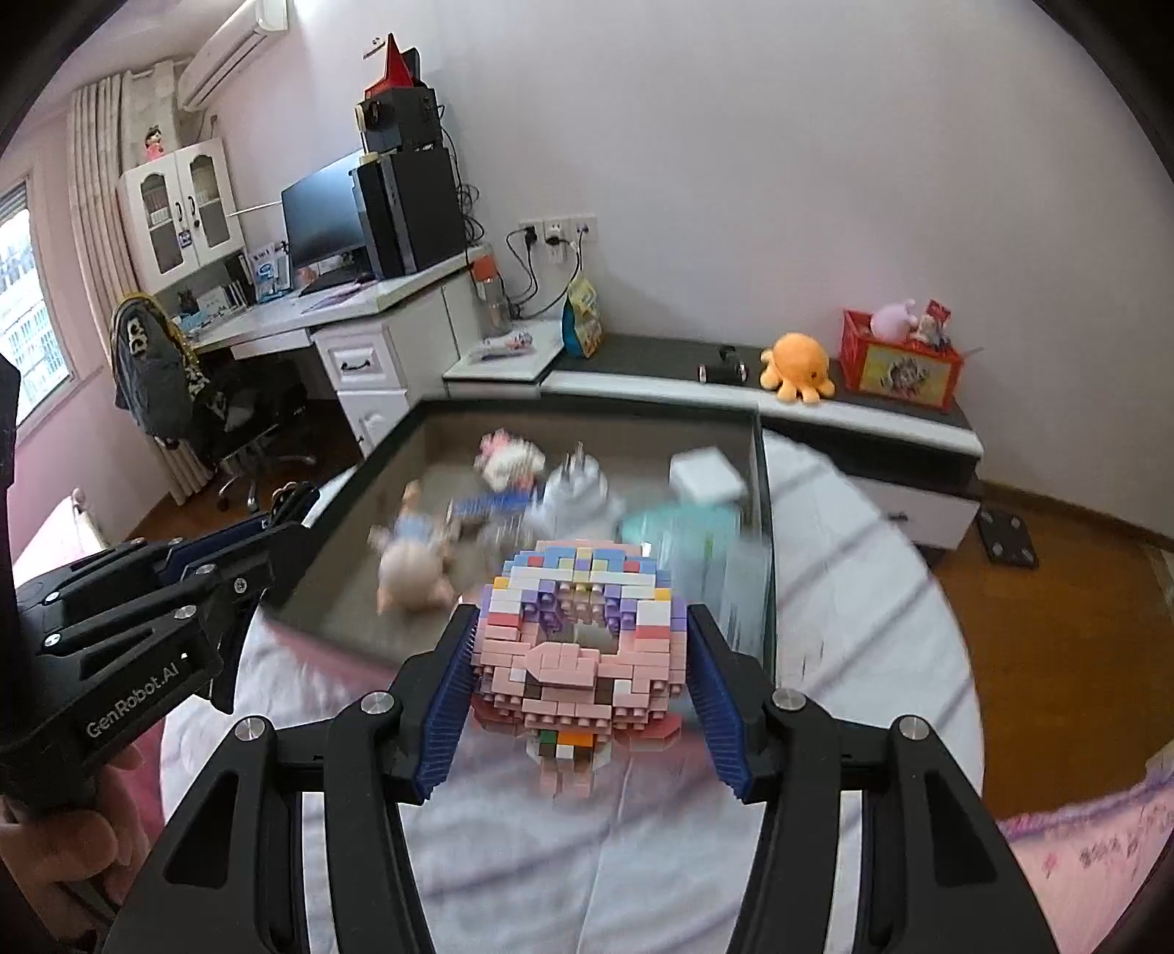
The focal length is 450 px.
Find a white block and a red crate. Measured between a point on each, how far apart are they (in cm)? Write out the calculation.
White block: pixel (705, 474), depth ≈ 30.5 cm
Red crate: pixel (903, 368), depth ≈ 89.3 cm
Gap across the image ≈ 80.5 cm
Depth gap = 89.3 - 30.5 = 58.8 cm
Distance = sqrt(gap across the image^2 + depth gap^2) = sqrt(80.5^2 + 58.8^2) = 99.7 cm
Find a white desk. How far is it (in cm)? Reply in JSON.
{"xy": [309, 323], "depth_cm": 104.1}
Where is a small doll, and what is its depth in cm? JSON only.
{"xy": [412, 558], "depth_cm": 25.5}
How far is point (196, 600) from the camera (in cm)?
9.0
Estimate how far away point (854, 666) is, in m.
0.205
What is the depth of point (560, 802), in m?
0.180
